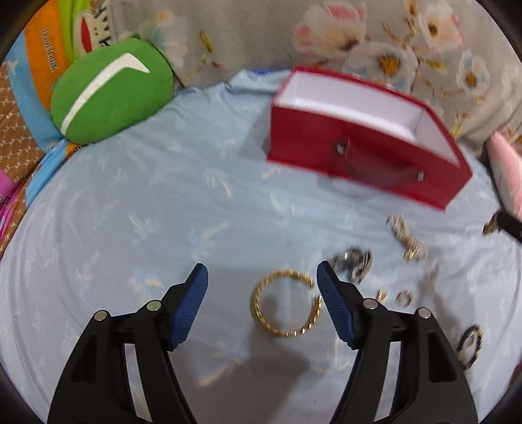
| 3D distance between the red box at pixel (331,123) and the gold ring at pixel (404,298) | 21.2 centimetres |
